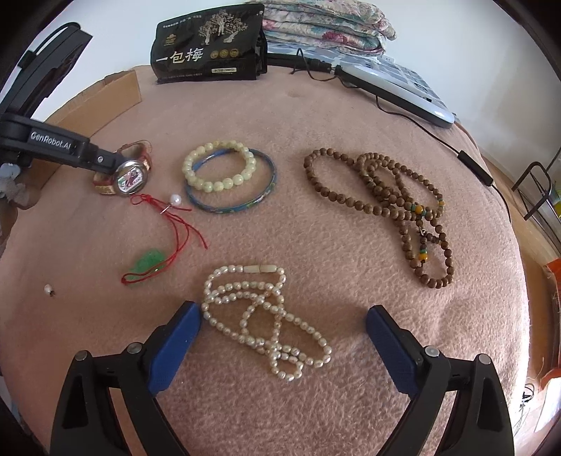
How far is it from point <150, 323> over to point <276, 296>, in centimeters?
about 7.3 centimeters

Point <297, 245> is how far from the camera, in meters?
about 0.128 meters

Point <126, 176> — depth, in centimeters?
about 13.2 centimeters

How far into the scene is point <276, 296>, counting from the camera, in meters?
about 0.112 meters

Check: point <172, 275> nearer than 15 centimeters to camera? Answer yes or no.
yes

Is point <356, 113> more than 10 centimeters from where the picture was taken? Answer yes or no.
yes

